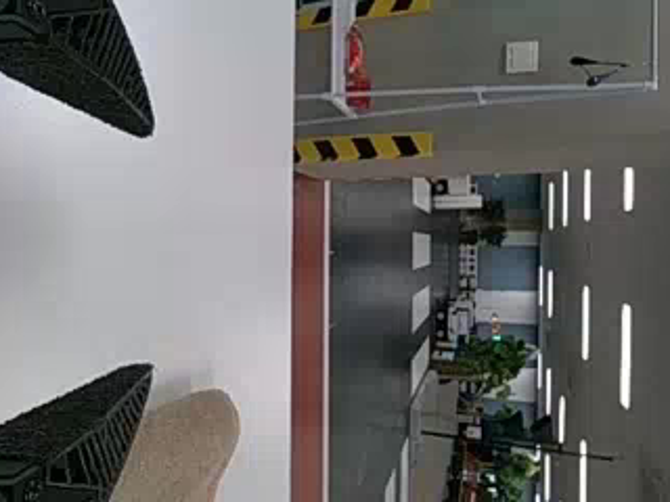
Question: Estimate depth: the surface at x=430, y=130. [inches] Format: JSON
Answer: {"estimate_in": 77.4}

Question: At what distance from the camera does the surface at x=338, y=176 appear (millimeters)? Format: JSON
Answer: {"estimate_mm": 2695}

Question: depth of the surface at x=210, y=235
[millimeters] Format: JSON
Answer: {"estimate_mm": 402}

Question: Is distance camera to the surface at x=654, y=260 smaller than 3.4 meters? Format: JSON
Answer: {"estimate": false}

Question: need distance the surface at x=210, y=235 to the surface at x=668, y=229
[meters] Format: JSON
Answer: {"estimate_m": 5.194}

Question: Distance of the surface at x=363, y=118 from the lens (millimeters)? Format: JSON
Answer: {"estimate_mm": 1988}

